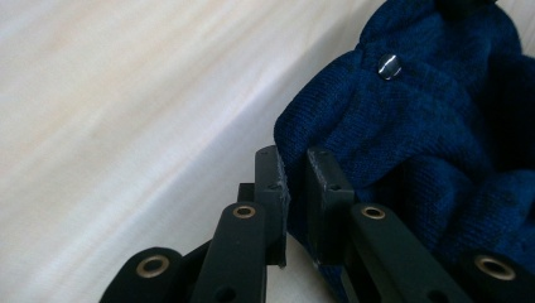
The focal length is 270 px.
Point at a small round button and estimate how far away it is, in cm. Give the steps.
Pixel: (389, 70)
Endpoints: (389, 54), (389, 78)
Size in the image = 78 - 54 = 24 px
Physical size: about 1.3 cm
Depth = focal length * physical size / size in the image = 270 * 1.3 / 24 = 14.6 cm
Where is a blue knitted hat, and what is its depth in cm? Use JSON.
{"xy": [425, 131], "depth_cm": 12.9}
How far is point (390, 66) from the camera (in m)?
0.143
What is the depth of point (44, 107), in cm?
17.1
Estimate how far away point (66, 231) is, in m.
0.150
